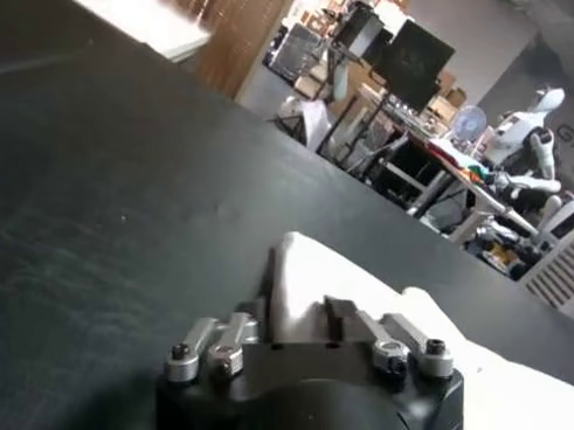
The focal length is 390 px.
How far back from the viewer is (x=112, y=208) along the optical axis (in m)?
0.235

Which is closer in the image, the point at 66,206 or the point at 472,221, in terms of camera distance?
the point at 66,206

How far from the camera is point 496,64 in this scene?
6542 millimetres

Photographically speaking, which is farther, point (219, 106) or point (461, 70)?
point (461, 70)

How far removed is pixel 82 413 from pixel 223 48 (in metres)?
1.028

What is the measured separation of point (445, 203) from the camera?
3.413 metres

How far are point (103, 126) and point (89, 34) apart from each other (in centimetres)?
20.8

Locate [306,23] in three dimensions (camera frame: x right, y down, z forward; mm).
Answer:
(300, -2902, 5833)

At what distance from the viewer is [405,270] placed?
435 millimetres

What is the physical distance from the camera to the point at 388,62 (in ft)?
7.134

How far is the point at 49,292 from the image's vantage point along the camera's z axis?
0.556ft

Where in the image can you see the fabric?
(332, 276)

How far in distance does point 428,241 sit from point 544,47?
24.636 ft

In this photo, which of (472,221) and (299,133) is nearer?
(472,221)

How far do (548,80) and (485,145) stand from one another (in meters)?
4.945

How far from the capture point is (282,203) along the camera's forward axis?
15.09 inches

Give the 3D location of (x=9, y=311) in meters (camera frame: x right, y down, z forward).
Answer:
(-0.113, 0.039, 0.153)

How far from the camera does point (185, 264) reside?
0.770ft
